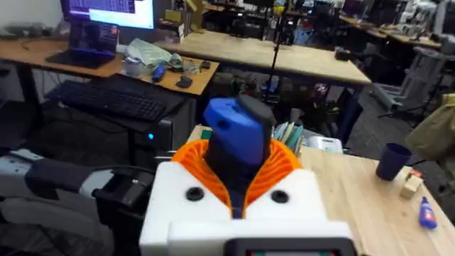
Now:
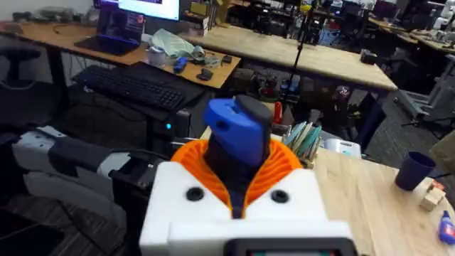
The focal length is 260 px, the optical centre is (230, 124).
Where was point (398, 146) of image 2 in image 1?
[376, 138]
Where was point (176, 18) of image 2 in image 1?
[151, 26]
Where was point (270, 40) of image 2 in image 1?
[247, 43]
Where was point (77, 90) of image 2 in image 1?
[51, 107]
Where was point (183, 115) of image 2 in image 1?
[165, 125]
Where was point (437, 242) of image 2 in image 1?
[419, 228]
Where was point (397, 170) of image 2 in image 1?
[377, 161]
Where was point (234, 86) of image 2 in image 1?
[215, 91]
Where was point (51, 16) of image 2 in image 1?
[19, 32]
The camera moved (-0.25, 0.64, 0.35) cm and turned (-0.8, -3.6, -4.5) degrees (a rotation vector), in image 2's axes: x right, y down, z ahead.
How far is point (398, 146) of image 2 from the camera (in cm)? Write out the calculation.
Same point in image 1: (376, 138)
Lens distortion: small
With the camera's turn undone = (376, 138) rotated by (0.8, 3.6, 4.5) degrees = (397, 147)
Shift in x = 397 − 398 = -1 px, too small to triangulate
Estimated depth ≈ 262.7 cm
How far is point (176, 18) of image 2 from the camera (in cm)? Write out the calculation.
Same point in image 1: (151, 26)
Lens distortion: small
With the camera's turn undone = (151, 26) rotated by (0.8, 3.6, 4.5) degrees = (176, 18)
Shift in x = 176 − 176 = 0 px, too small to triangulate
Estimated depth ≈ 177.0 cm
